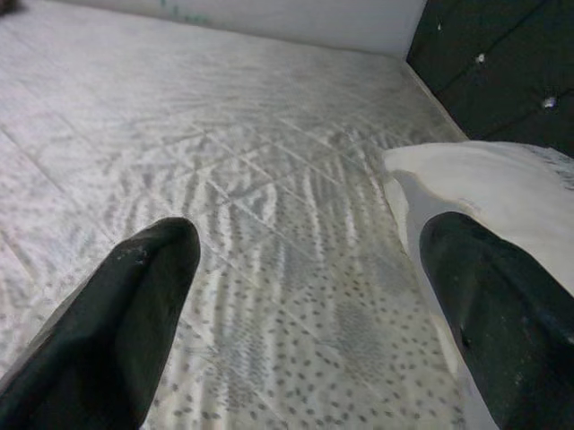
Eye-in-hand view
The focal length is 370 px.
<question>Compared with the spot at (x=47, y=67), is the spot at (x=188, y=23) farther from the camera? Answer in JSON.</question>
<answer>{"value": true}</answer>
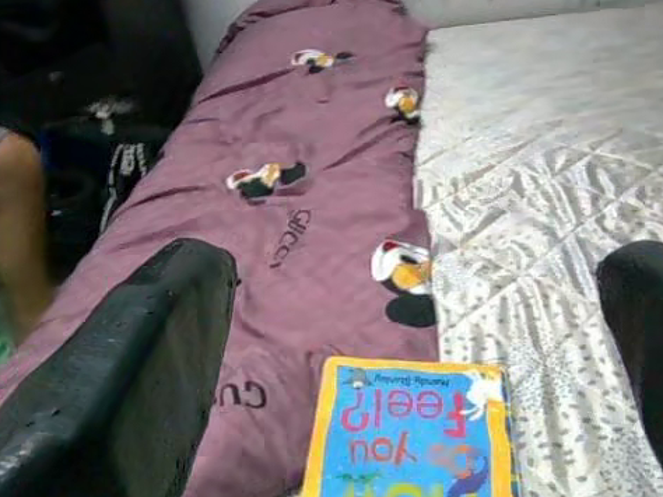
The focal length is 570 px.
<question>Compared with the spot at (x=425, y=214), is the spot at (x=367, y=272) farther from the camera? Answer in JSON.</question>
<answer>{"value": false}</answer>
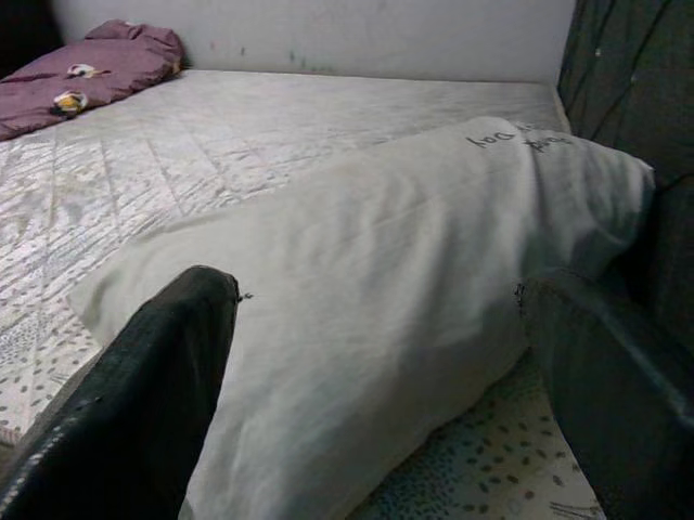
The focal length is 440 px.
<question>Compared with the spot at (x=168, y=310), is the spot at (x=77, y=278) farther from the camera? Answer in JSON.</question>
<answer>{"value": true}</answer>
